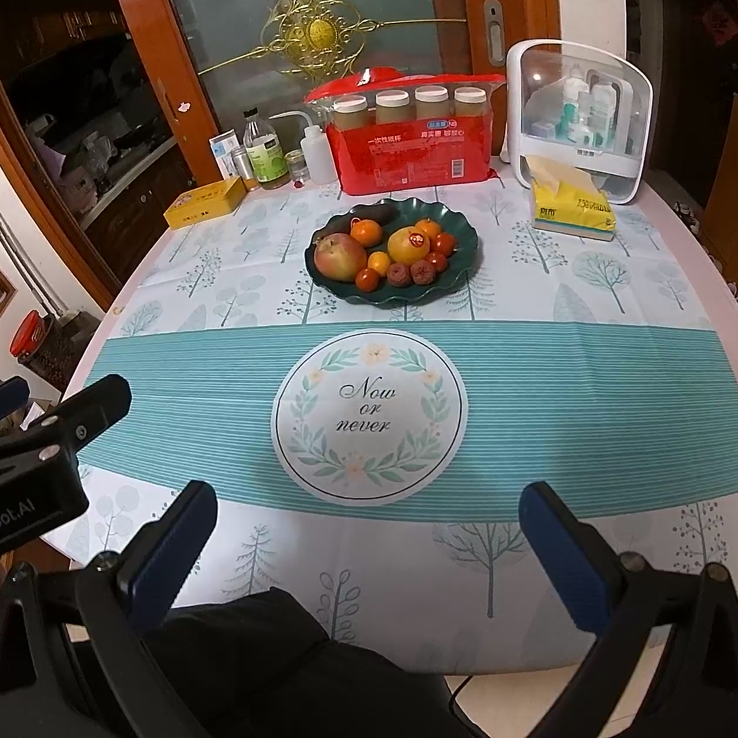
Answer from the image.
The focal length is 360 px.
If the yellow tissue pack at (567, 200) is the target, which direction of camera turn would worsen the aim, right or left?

left

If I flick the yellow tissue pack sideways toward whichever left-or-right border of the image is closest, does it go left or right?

right

